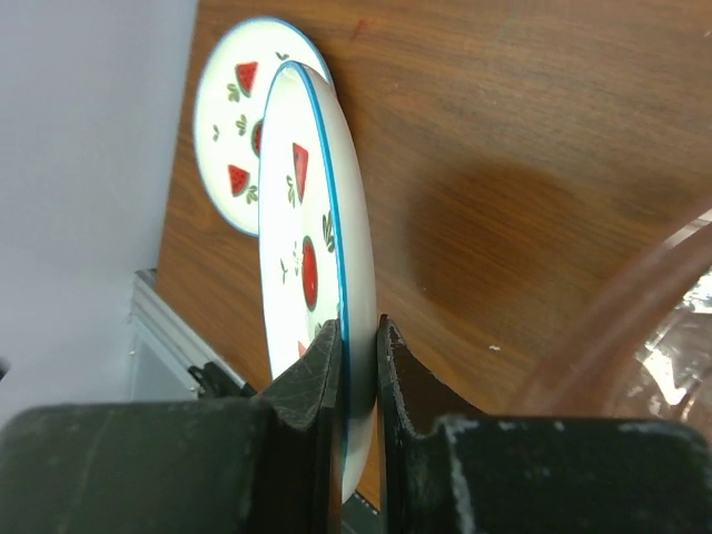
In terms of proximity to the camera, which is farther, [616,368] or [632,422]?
[616,368]

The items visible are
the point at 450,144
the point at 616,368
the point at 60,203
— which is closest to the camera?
the point at 616,368

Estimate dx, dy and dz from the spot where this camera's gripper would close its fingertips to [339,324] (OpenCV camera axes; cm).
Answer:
(-0.6, -0.3, -2.4)

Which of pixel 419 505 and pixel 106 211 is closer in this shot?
pixel 419 505

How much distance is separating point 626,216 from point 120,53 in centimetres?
52.3

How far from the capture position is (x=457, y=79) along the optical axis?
0.322 metres

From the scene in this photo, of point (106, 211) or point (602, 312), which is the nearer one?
point (602, 312)

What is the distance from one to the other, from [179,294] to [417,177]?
1.308 ft

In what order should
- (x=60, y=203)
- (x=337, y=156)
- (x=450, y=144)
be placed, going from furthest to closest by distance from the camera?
1. (x=60, y=203)
2. (x=450, y=144)
3. (x=337, y=156)

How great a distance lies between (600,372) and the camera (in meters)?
0.296

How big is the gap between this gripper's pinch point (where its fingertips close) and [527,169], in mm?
212

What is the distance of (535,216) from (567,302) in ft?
0.208

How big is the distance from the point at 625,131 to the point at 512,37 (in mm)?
99

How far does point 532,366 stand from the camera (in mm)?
324

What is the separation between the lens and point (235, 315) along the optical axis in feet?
1.745

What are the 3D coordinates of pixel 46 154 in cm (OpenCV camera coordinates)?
(-35.1, -13.2, 47.6)

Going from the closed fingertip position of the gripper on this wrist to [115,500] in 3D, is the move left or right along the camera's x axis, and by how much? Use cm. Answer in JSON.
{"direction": "left", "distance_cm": 1.6}

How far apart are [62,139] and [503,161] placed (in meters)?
0.472

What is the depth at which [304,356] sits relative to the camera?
4.13 inches

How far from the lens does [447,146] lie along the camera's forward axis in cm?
33.5

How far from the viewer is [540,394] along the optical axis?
324 mm

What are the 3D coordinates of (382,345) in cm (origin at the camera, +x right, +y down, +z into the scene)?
(0.4, 1.8, 11.3)

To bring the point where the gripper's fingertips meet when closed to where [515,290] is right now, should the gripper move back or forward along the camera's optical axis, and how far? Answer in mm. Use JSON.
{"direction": "forward", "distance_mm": 173}

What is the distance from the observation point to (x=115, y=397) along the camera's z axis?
0.740 m

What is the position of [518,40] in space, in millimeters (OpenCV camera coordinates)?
(104, -157, 292)

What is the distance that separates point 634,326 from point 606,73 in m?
0.159

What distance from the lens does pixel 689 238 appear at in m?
0.255
